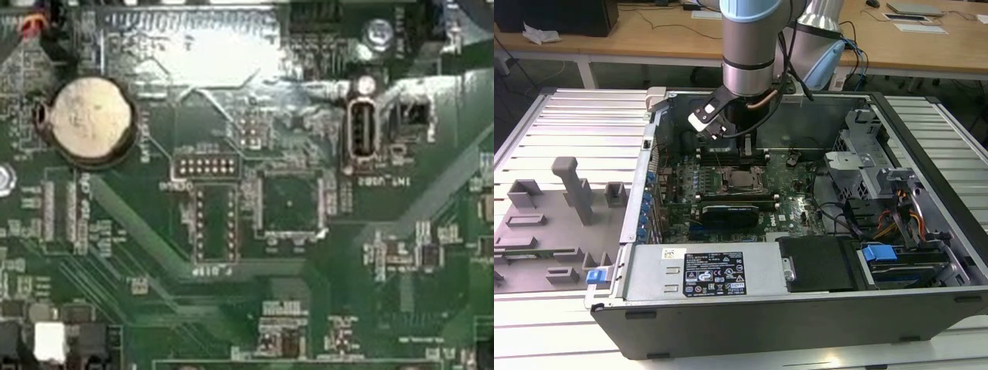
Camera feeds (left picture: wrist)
Determine whether the round battery located at <92, 119> is wider than 0.039 m.
no

Depth to the green board located at <265, 244>, please. In m, please.
Measured from the camera, the green board located at <265, 244> is 0.19 m away.

